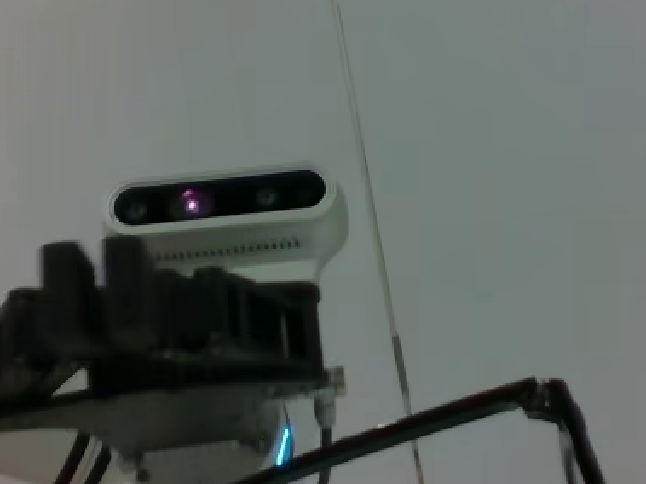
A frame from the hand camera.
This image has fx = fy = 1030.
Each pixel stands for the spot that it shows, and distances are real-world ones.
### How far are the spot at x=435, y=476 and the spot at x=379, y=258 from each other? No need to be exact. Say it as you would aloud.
eighteen centimetres

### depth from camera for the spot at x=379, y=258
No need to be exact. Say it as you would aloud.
eighty-two centimetres

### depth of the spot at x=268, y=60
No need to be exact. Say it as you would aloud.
eighty-one centimetres

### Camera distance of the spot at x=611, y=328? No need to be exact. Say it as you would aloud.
eighty-two centimetres

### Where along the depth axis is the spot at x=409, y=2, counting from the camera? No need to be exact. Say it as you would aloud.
eighty-one centimetres

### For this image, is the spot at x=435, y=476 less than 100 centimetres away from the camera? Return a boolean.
true

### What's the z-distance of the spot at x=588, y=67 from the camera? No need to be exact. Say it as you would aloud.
eighty-one centimetres

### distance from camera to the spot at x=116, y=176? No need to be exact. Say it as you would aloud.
eighty-one centimetres

